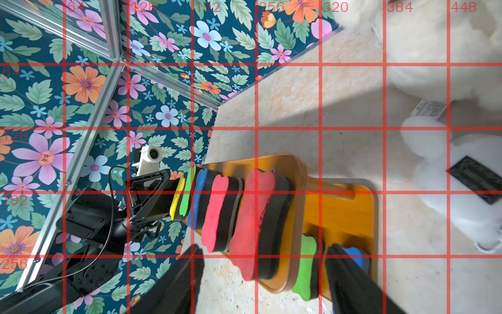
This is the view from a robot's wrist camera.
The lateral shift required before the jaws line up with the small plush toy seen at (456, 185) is 15.4 cm right.
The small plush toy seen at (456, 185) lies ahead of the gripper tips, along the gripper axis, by 5.1 cm.
